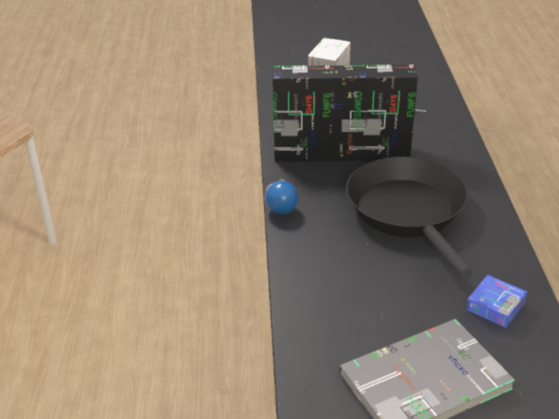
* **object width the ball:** 0.06 meters
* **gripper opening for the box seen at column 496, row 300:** 0.08 meters
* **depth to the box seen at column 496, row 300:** 1.42 meters
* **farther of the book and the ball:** the ball
